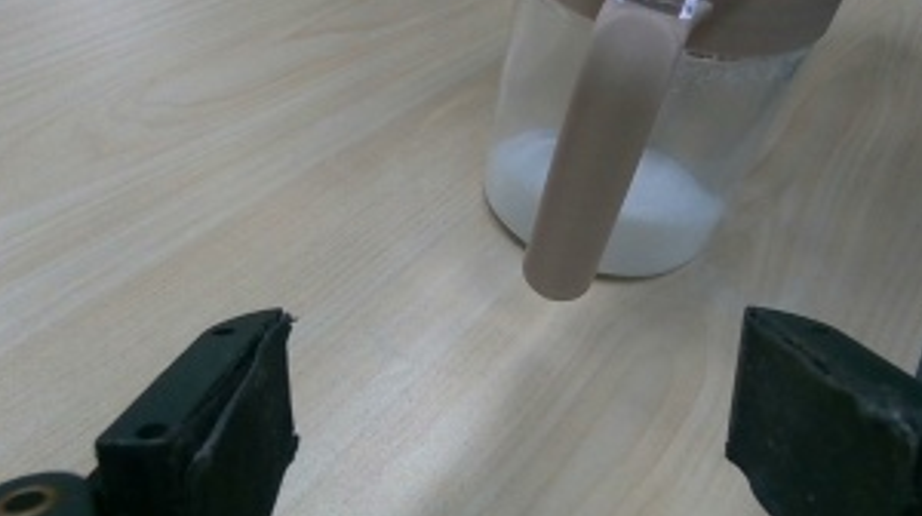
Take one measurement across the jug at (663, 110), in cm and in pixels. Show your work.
Actual span ≈ 7.3 cm
Edges: (503, 85), (767, 127)
Apparent span = √((767 − 503)² + (127 − 85)²) = 267 px
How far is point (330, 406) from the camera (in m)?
0.166
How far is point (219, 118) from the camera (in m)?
0.239
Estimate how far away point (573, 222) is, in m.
0.151
